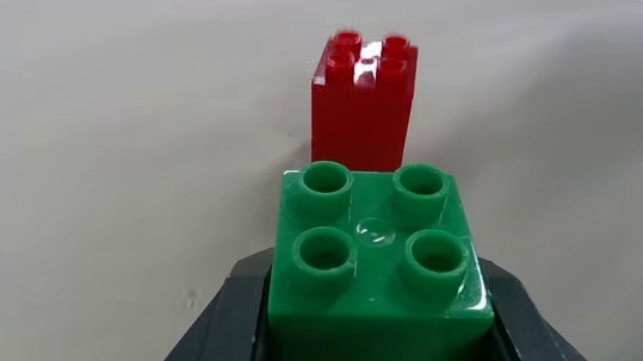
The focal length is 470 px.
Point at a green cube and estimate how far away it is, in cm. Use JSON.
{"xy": [379, 303], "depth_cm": 6.8}
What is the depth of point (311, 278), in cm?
6.6
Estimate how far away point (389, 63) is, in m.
0.146
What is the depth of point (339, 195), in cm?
7.7
